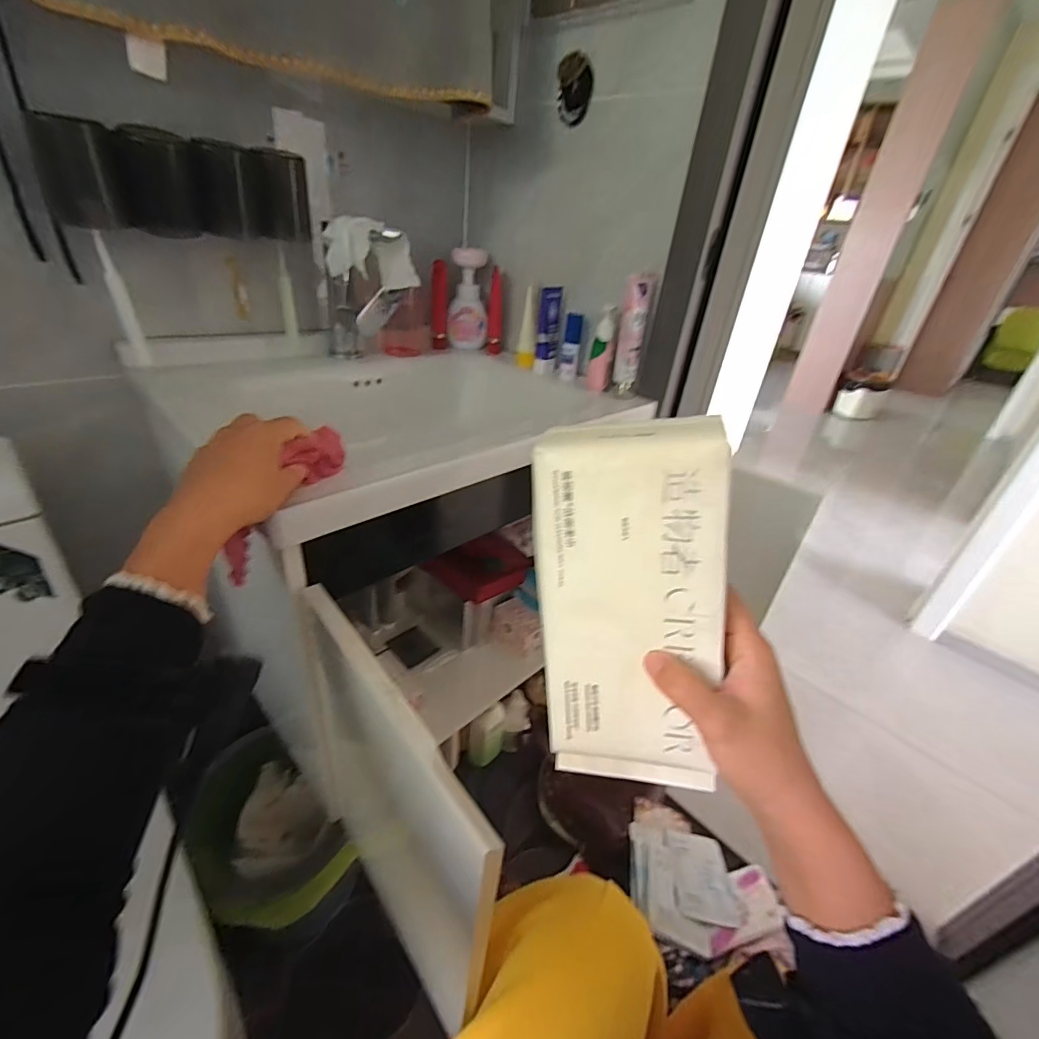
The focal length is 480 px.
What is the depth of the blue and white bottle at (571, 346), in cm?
82.8
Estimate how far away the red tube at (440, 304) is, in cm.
93.0
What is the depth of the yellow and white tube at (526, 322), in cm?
85.6
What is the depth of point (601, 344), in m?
0.751
